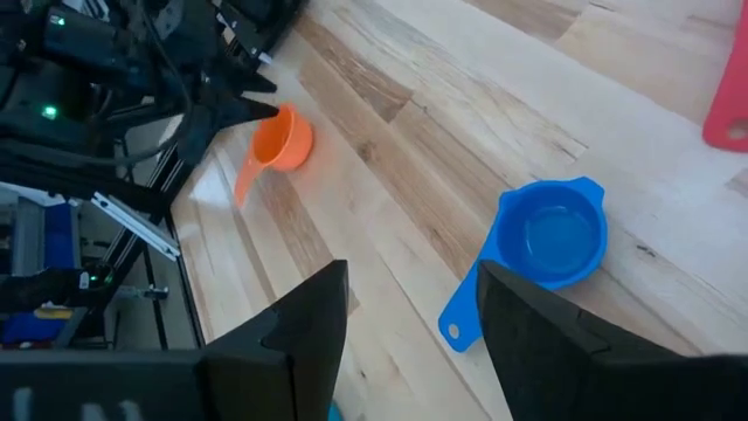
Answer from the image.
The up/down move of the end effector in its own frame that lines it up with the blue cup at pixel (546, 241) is 5 centimeters down.
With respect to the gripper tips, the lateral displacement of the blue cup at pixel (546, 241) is 10 centimeters to the right.
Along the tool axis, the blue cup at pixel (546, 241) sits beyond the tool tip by 14 centimeters.
